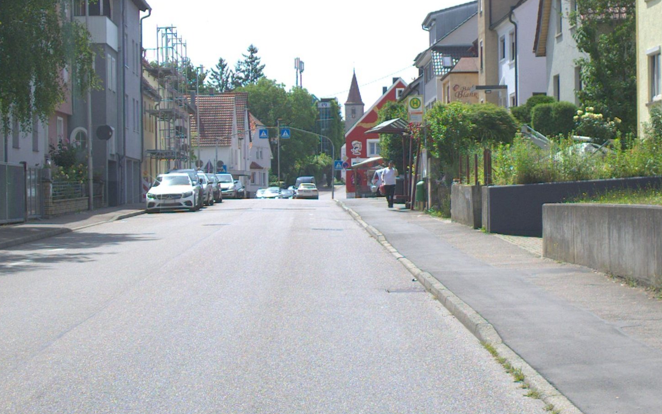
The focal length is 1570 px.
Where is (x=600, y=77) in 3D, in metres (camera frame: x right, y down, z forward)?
(8.41, -4.01, 48.91)

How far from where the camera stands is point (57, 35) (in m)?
38.5

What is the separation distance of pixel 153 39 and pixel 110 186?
57.4 ft

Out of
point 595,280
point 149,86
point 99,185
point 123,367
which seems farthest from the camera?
point 149,86

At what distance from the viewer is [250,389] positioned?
10557 mm

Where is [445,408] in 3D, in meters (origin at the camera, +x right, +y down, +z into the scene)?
(0.71, 1.25, 9.82)

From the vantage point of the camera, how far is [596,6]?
47360 millimetres

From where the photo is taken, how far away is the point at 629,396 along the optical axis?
32.6 feet

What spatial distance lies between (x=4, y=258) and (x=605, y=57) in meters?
26.6

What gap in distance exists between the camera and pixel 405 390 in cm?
1052

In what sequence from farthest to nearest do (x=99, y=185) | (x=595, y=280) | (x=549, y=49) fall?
(x=549, y=49) > (x=99, y=185) > (x=595, y=280)

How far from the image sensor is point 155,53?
7668cm

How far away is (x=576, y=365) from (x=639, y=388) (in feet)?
4.05

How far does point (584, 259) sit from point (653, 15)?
74.3 ft

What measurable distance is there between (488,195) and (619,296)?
18.2 metres

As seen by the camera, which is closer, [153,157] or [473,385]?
[473,385]

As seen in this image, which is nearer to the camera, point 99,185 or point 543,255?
point 543,255

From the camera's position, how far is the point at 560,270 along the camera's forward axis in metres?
19.9

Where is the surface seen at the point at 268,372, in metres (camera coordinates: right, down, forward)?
(-0.45, 1.19, 11.34)

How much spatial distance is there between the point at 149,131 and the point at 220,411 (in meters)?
64.5

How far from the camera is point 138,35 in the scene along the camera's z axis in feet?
226

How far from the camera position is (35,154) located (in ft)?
171
